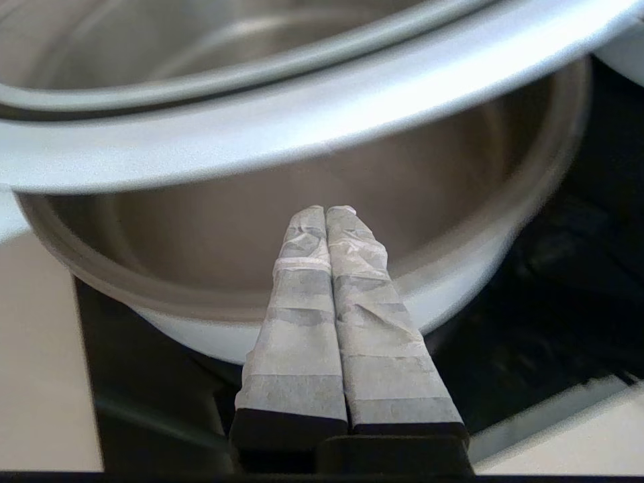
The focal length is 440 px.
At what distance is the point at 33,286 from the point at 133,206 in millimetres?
107

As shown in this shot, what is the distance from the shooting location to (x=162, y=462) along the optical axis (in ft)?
0.81

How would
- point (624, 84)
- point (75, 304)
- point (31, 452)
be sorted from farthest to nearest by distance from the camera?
point (624, 84)
point (75, 304)
point (31, 452)

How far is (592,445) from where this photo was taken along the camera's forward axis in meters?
0.26

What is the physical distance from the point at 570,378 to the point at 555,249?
0.09 m

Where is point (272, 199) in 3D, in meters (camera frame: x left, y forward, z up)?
(0.039, 0.325, 0.031)

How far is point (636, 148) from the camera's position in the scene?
1.182ft

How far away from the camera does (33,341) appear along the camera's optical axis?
29.0 cm

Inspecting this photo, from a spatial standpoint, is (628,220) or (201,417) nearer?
(201,417)

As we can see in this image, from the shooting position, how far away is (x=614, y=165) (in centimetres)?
35.4

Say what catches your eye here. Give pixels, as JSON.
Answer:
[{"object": "open pot", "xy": [461, 280]}]

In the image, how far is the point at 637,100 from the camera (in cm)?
38.2

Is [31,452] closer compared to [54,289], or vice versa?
[31,452]

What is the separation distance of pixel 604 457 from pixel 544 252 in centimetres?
13.0

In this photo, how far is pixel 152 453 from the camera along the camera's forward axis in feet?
0.82

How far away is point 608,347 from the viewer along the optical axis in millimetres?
283

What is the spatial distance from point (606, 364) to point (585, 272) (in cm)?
6.3

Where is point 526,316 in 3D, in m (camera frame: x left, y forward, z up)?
(-0.132, 0.295, -0.050)
